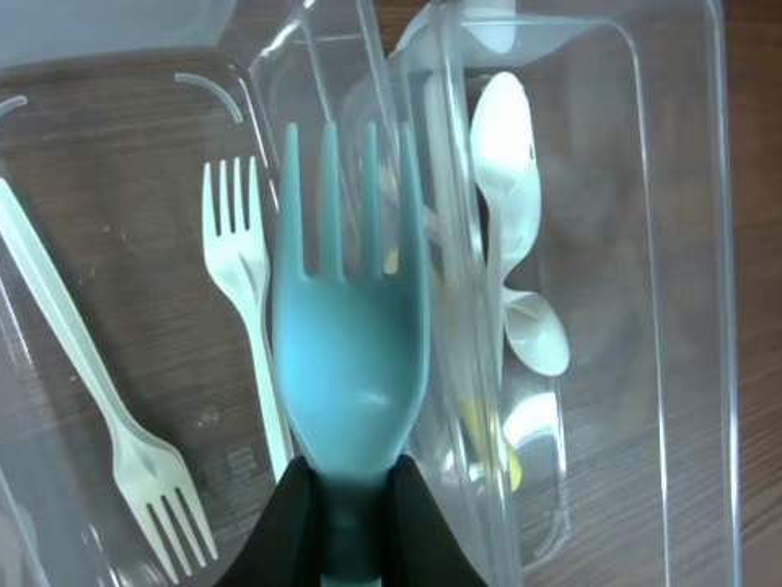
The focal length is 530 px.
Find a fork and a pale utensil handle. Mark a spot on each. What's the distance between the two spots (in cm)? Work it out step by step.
Fork: pixel (150, 472), depth ≈ 22.4 cm
Pale utensil handle: pixel (31, 258), depth ≈ 19.8 cm
Gap across the image ≈ 9.6 cm
Depth gap = 22.4 - 19.8 = 2.6 cm
Total distance = √(gap across the image² + depth gap²) = √(9.6² + 2.6²) = 9.9 cm
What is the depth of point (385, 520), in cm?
8.2
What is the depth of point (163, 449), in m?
0.226
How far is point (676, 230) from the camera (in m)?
0.355
